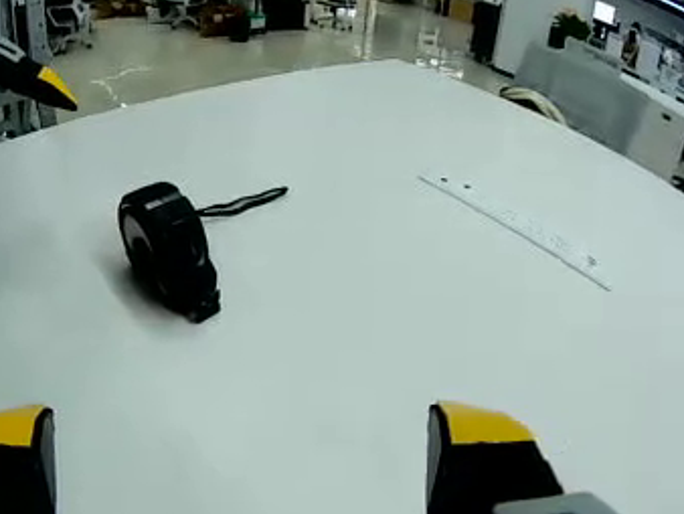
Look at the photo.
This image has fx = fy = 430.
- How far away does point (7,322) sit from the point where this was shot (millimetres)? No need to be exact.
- About 263 mm.
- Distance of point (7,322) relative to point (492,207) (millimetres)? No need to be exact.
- About 550 mm.
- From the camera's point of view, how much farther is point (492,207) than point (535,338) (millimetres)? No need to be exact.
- About 174 mm.
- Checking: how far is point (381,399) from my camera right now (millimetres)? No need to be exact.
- About 295 mm.
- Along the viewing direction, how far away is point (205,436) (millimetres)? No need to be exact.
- About 246 mm.
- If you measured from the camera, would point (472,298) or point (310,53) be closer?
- Point (472,298).
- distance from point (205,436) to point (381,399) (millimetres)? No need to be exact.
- About 123 mm.
